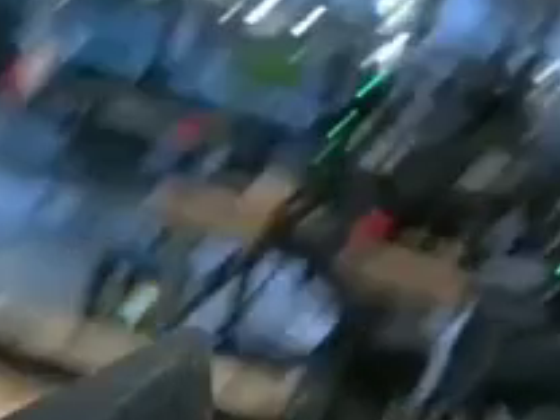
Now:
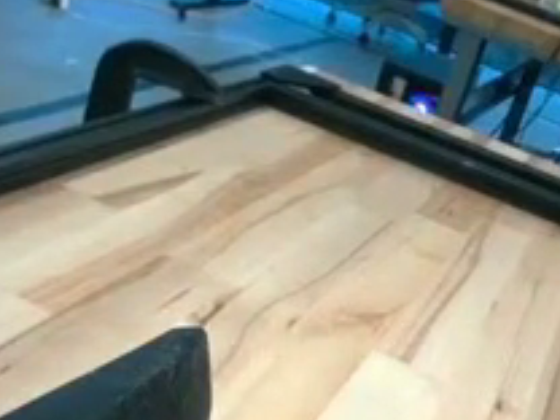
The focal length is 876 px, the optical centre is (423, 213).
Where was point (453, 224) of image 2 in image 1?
out of view
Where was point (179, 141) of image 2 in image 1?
out of view
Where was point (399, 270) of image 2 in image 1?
out of view
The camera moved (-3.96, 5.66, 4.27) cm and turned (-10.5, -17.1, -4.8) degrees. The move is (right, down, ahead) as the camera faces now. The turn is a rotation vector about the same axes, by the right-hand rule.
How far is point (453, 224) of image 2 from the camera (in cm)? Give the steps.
Same point in image 1: out of view, so can't triangulate
Depth by eye ≈ 68.7 cm
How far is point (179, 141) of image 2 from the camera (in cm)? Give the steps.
Same point in image 1: out of view, so can't triangulate
Depth by eye ≈ 66.2 cm
